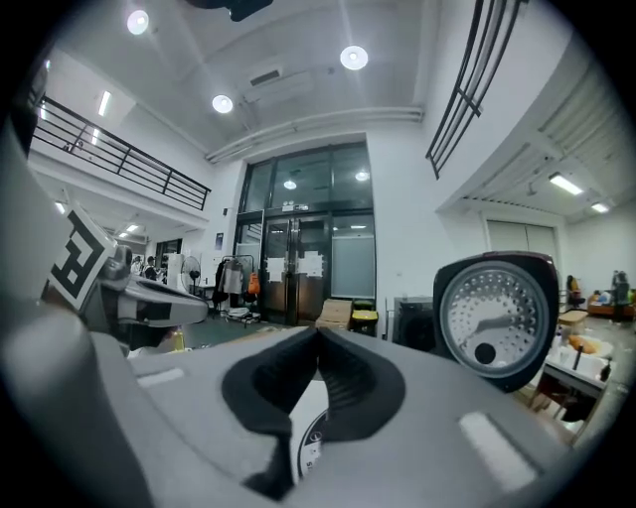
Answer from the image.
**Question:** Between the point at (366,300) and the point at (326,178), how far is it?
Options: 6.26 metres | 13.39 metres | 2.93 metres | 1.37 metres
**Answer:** 2.93 metres

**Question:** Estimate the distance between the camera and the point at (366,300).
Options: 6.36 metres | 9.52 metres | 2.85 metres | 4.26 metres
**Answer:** 2.85 metres

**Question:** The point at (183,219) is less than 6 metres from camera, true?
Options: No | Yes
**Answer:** Yes

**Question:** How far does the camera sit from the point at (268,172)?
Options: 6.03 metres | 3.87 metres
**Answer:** 3.87 metres

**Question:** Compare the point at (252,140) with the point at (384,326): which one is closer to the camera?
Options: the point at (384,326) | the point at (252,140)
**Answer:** the point at (384,326)

